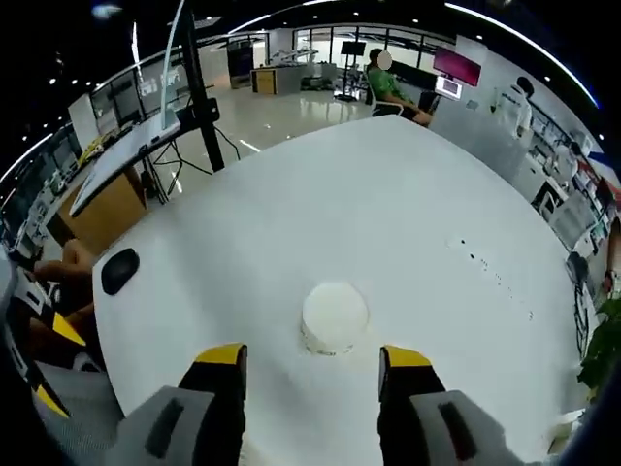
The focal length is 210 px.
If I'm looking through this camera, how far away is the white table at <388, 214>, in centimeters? The camera is 33.7 centimeters from the white table at <388, 214>.
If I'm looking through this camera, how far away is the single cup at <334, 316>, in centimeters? The camera is 15.2 centimeters from the single cup at <334, 316>.
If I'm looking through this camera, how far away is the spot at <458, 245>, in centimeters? The camera is 30.2 centimeters from the spot at <458, 245>.
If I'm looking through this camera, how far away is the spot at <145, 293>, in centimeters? The camera is 23.5 centimeters from the spot at <145, 293>.
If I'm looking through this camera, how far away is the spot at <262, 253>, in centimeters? The camera is 28.4 centimeters from the spot at <262, 253>.
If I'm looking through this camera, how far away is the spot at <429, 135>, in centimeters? The camera is 62.3 centimeters from the spot at <429, 135>.
